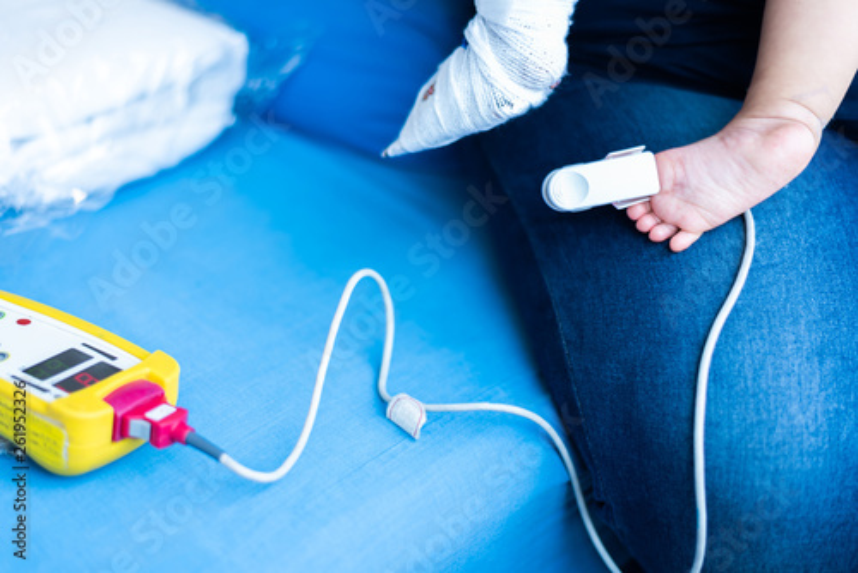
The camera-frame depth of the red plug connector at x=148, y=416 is 0.532 m.
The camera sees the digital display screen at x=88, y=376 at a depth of 0.543 m.
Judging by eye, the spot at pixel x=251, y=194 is 0.762 m from the camera.
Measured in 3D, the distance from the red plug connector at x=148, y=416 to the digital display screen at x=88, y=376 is 0.037 m.
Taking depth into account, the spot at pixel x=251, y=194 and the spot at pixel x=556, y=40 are 0.246 m apart.
